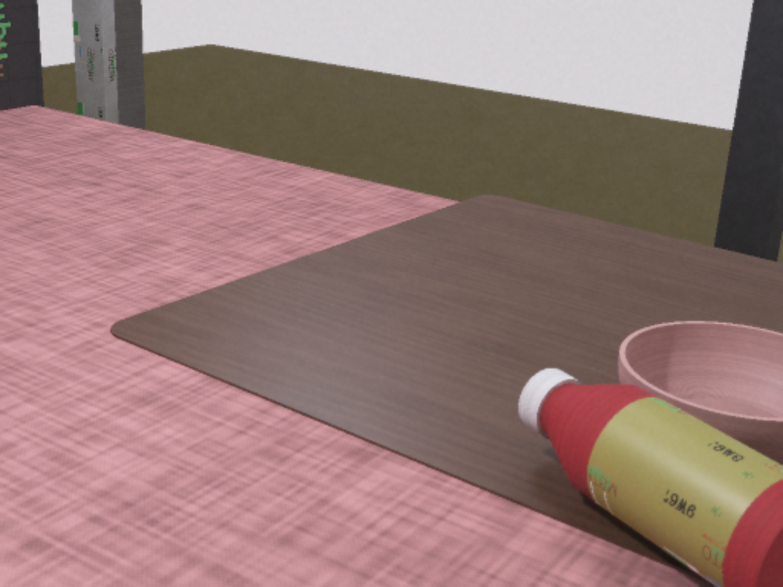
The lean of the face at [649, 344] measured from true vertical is 8°.
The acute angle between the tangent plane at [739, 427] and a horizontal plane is 86°.
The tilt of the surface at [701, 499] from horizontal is 57°.
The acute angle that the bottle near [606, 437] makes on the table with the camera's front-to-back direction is 33°.
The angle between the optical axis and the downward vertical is 69°.
